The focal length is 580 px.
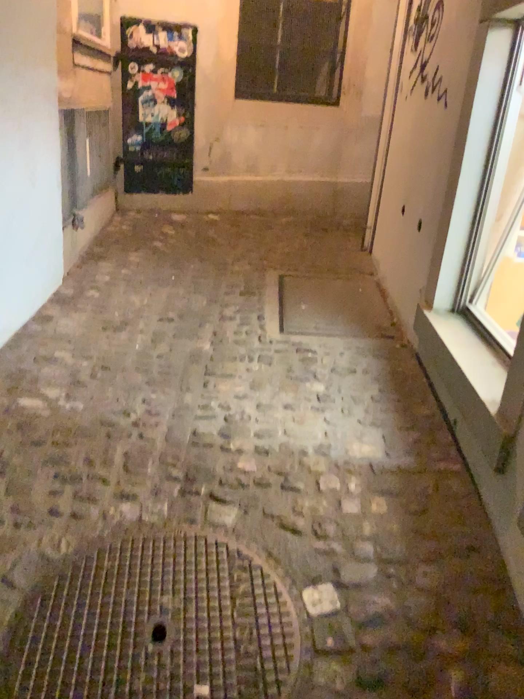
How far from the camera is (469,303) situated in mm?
2494

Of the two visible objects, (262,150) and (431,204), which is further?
(262,150)

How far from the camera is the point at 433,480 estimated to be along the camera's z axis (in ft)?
6.39

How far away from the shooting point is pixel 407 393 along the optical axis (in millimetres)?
2477

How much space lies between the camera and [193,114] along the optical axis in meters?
4.68

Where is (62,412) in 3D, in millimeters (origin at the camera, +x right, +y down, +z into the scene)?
(-752, 267, 2188)

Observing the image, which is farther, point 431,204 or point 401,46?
point 401,46

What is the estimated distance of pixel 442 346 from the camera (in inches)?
89.5

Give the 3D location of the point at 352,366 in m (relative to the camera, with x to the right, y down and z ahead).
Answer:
(0.43, 0.11, 2.69)

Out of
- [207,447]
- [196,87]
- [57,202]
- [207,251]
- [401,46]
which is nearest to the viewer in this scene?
[207,447]

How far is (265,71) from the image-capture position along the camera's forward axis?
15.5 ft

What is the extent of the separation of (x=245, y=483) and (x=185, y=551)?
34 cm

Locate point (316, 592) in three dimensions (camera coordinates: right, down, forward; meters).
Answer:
(0.15, 0.67, 1.53)

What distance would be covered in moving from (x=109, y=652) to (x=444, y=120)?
8.03 ft

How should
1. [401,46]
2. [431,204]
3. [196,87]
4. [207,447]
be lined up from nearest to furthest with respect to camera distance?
1. [207,447]
2. [431,204]
3. [401,46]
4. [196,87]

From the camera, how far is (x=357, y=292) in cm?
359

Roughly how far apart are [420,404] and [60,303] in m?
1.90

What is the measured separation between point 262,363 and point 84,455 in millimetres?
976

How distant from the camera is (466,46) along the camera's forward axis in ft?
8.06

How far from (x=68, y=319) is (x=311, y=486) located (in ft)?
5.26

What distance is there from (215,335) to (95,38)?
91.0 inches

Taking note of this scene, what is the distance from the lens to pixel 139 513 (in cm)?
176

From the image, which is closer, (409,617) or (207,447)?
(409,617)
